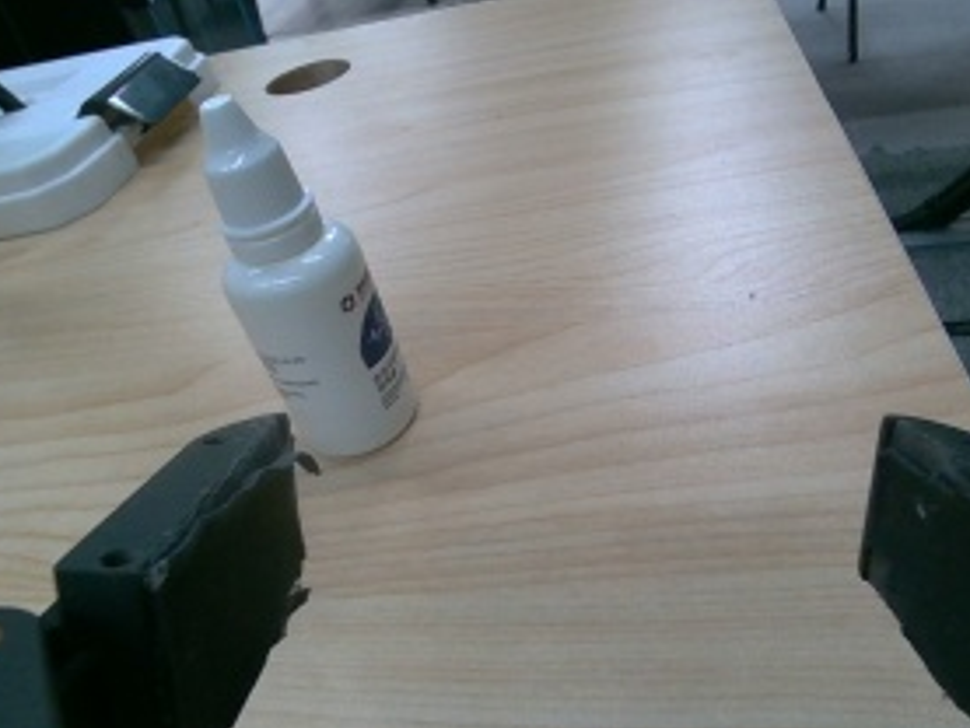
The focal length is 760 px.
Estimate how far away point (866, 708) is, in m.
0.120
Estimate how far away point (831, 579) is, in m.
0.137
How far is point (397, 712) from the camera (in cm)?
13.5
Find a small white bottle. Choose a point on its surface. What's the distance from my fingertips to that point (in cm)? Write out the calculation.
Where the fingertips would meet: at (580, 460), depth ≈ 11.2 cm
Small white bottle: at (295, 281), depth ≈ 15.5 cm
Forward = object depth − fingertip depth = 15.5 − 11.2 = 4.3 cm
Right of the fingertips ≈ -5.4 cm
Down from the fingertips ≈ -3.4 cm
Straight-line distance = √(forward² + right² + down²) = √(4.3² + (-5.4)² + (-3.4)²) = 7.7 cm
